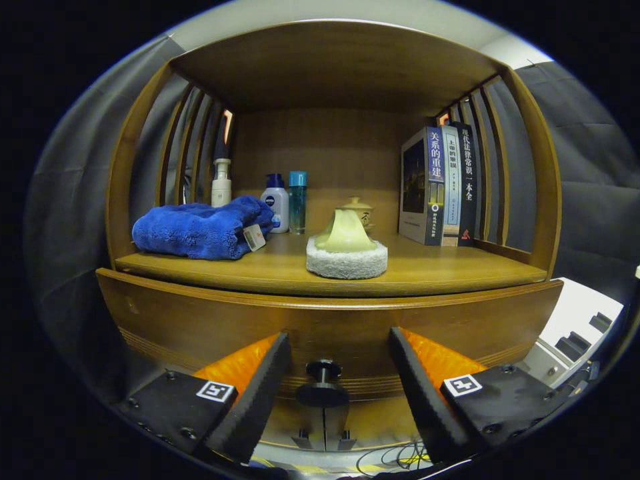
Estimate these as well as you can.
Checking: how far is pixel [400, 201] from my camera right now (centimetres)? 48.7cm
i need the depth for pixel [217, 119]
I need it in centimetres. 39.9cm
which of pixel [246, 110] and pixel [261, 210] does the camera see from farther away pixel [246, 110]
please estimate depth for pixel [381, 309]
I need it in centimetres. 14.0cm
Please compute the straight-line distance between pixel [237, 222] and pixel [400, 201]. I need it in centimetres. 38.8cm
